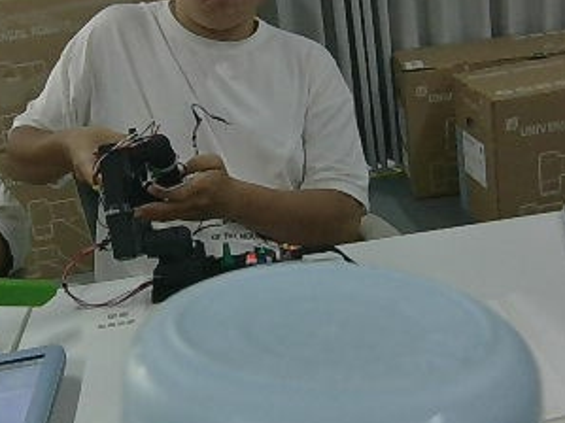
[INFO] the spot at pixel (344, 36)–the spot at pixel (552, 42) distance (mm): 763
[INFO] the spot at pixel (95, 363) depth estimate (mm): 982
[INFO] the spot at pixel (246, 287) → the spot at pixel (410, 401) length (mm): 33
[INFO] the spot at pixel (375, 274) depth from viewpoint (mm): 137
